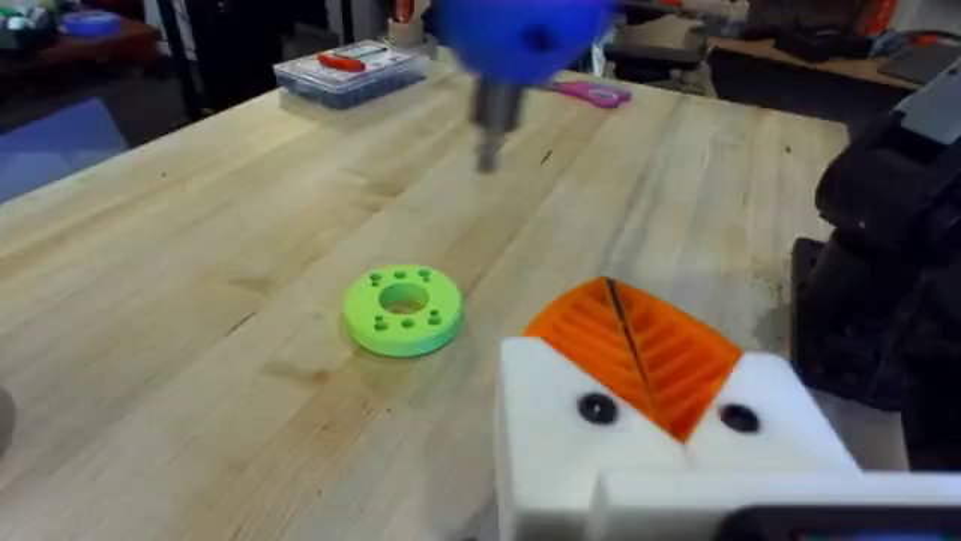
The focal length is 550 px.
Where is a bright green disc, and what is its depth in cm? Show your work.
Pixel: (401, 302)
Edge pixels: (344, 311), (461, 311)
Size in the image = 461 - 344 = 117 px
Real size ~ 8.7 cm
Depth = focal length * real size / size in the image = 550 * 8.7 / 117 = 40.9 cm
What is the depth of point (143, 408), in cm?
34.9
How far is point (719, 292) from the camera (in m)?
0.478
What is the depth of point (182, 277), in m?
0.455
